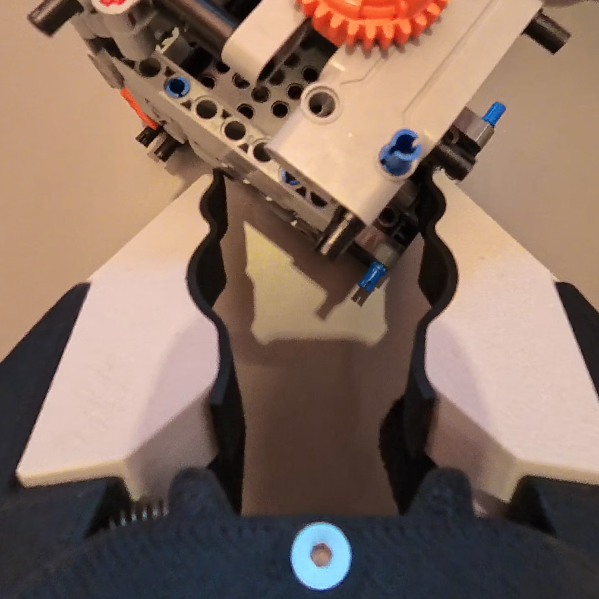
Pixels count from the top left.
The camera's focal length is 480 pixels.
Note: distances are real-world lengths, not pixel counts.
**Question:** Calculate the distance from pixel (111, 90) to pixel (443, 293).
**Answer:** 0.147 meters

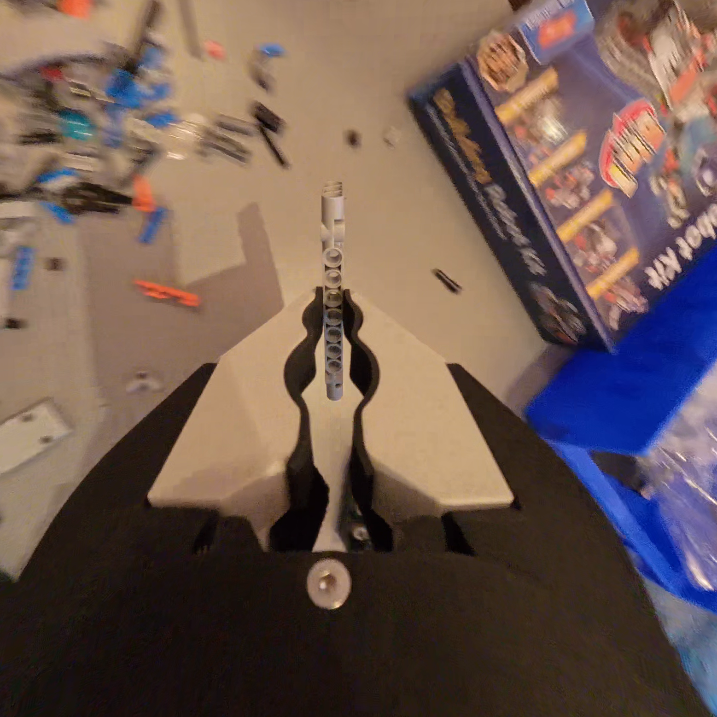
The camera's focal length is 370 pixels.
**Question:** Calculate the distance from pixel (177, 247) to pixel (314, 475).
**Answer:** 0.185 meters

